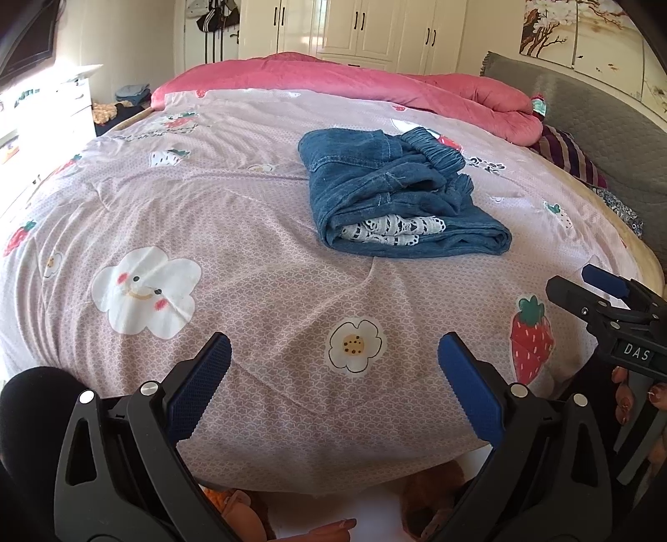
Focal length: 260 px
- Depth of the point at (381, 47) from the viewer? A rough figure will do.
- Depth: 192 cm.
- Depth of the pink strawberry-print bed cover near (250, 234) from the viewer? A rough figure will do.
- Depth: 19 cm.
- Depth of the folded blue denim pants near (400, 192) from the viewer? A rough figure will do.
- Depth: 18 cm.
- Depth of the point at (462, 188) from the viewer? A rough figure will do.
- Depth: 22 cm.
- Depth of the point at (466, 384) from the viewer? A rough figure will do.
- Depth: 8 cm.
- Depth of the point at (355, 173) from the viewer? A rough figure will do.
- Depth: 20 cm.
